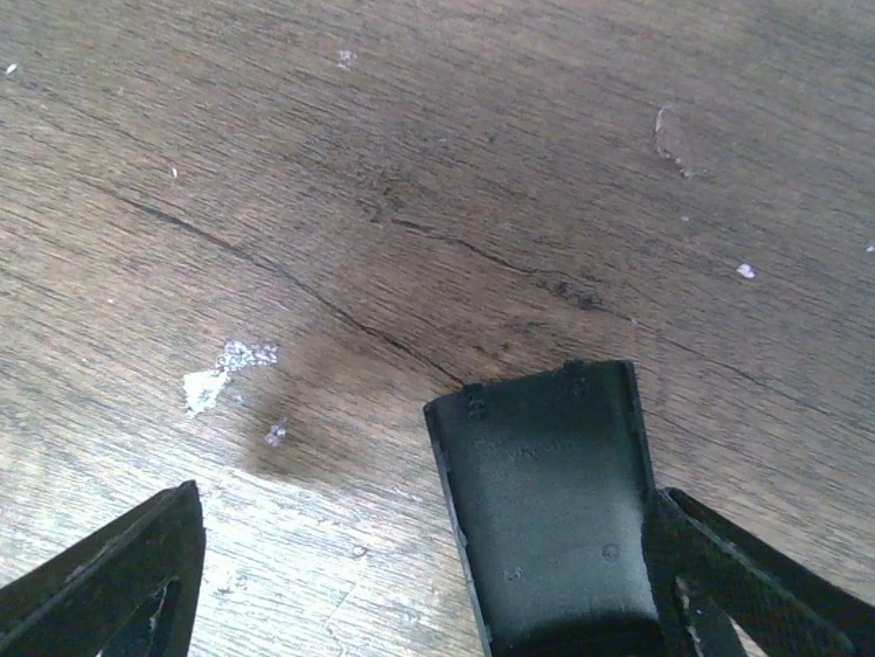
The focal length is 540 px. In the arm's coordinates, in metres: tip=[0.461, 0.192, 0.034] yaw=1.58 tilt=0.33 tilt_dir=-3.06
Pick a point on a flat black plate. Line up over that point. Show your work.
Flat black plate: pixel (547, 508)
Spot straight below the gripper: (444, 504)
Error right in the picture ≈ 0.019 m
Error up in the picture ≈ 0.002 m
Picture right, in the arm's axes = (cos(yaw), sin(yaw)) = (cos(1.58), sin(1.58)) = (-0.009, 1.000)
Picture up, in the arm's axes = (-sin(yaw), cos(yaw)) = (-1.000, -0.009)
Move = error right × picture right + error up × picture up = 0.019 × (-0.009, 1.000) + 0.002 × (-1.000, -0.009) = (-0.002, 0.019) m
Goal = tip + move = (0.461, 0.192) + (-0.002, 0.019) = (0.459, 0.211) m
Distance to move = √((-0.002)² + 0.019²) = 0.019 m
Lined up before the move (within 0.02 m)? 0.019 < 0.02, so yes
